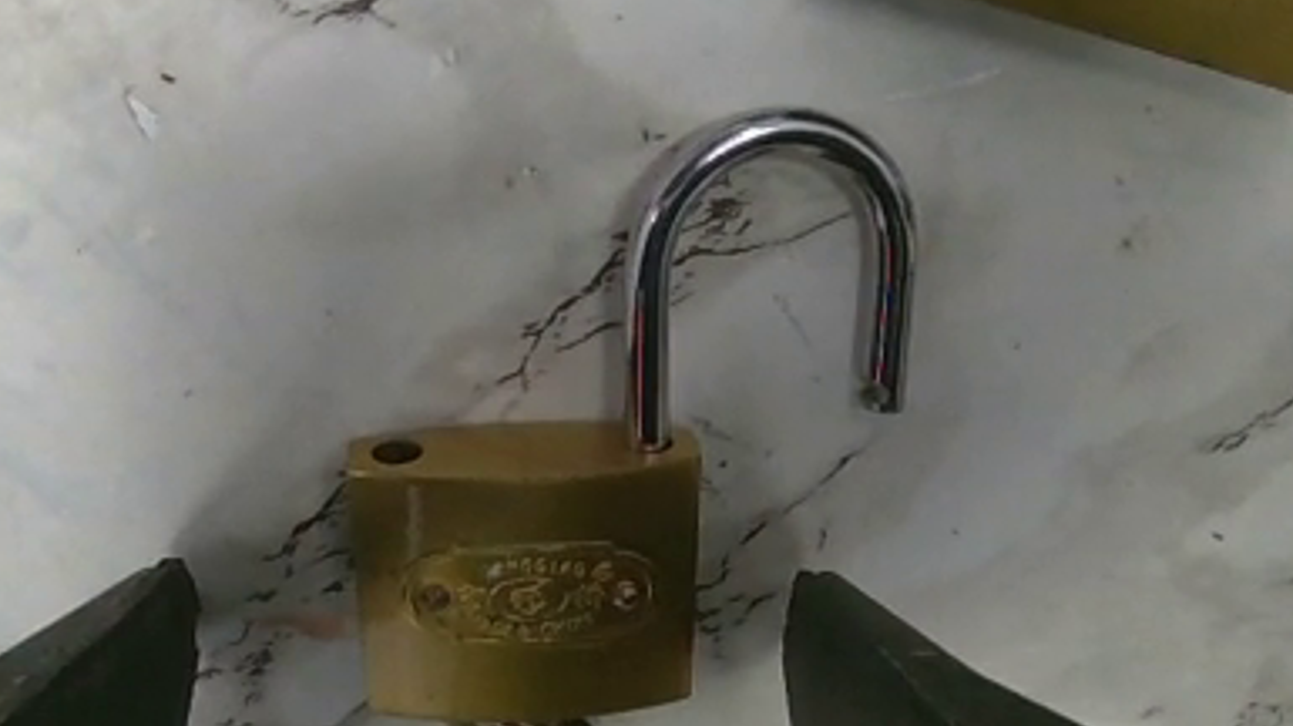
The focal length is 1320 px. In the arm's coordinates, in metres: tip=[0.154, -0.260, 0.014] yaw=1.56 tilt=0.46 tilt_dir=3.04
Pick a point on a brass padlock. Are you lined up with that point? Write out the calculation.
Brass padlock: at (518, 549)
Where the gripper would land: (490, 605)
Offset right in the image ≈ 0.003 m
Offset up in the image ≈ 0.011 m
Image right, in the arm's axes = (cos(yaw), sin(yaw)) = (cos(1.56), sin(1.56)) = (0.011, 1.000)
Image up, in the arm's axes = (-sin(yaw), cos(yaw)) = (-1.000, 0.011)
Move = offset right × image right + offset up × image up = 0.003 × (0.011, 1.000) + 0.011 × (-1.000, 0.011) = (-0.011, 0.003) m
New position = tip + move = (0.154, -0.260) + (-0.011, 0.003) = (0.143, -0.257) m
Length of the move = √((-0.011)² + 0.003²) = 0.011 m
Lined up (within 0.02 m)? 0.011 < 0.02, so yes
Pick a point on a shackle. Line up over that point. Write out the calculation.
Shackle: at (706, 156)
Where the gripper would land: (490, 605)
Offset right in the image ≈ 0.022 m
Offset up in the image ≈ 0.050 m
Image right, in the arm's axes = (cos(yaw), sin(yaw)) = (cos(1.56), sin(1.56)) = (0.011, 1.000)
Image up, in the arm's axes = (-sin(yaw), cos(yaw)) = (-1.000, 0.011)
Move = offset right × image right + offset up × image up = 0.022 × (0.011, 1.000) + 0.050 × (-1.000, 0.011) = (-0.050, 0.023) m
New position = tip + move = (0.154, -0.260) + (-0.050, 0.023) = (0.104, -0.237) m
Length of the move = √((-0.050)² + 0.023²) = 0.055 m
Lined up to begin with (within 0.02 m)? 0.055 ≥ 0.02, so no
